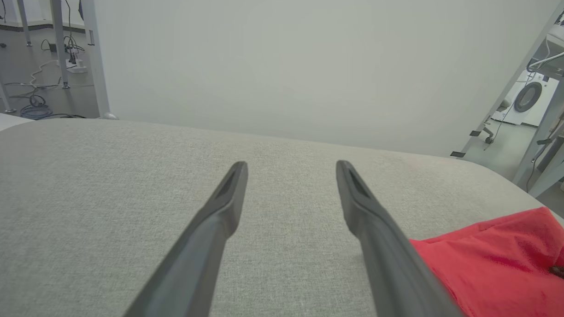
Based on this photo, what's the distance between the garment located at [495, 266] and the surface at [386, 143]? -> My estimate is 577 millimeters.
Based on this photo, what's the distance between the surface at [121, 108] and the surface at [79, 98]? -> My estimate is 862 millimeters.
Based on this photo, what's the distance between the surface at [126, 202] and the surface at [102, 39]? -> My estimate is 502 millimeters.
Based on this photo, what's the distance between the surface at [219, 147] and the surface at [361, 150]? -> My estimate is 298 millimeters.
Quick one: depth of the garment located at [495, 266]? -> 234 millimeters.
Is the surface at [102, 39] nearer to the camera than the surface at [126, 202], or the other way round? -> Looks like the surface at [126, 202].
